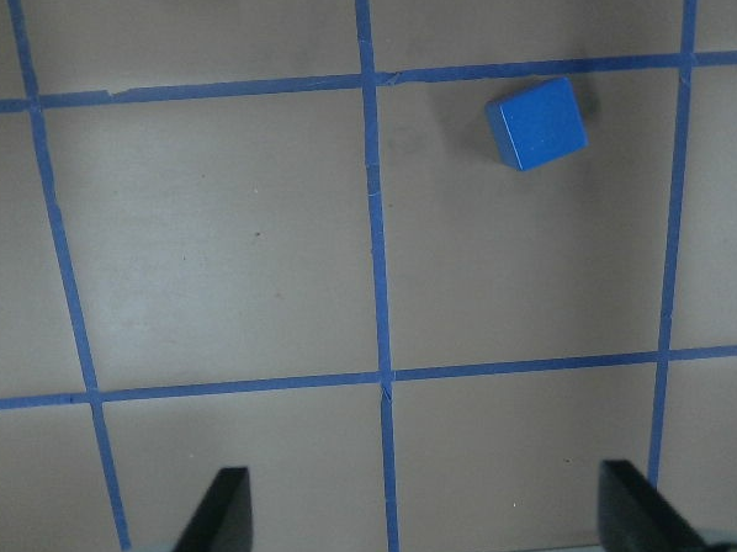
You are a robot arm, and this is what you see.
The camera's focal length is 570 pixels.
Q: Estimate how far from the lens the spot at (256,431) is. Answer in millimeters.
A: About 500 millimeters.
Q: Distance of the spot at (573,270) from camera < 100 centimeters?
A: Yes.
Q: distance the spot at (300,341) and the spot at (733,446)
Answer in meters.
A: Looks like 0.403 meters.
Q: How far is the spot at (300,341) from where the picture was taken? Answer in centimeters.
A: I'd estimate 47.7 centimeters.
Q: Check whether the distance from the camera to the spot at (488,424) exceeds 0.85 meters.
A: No.
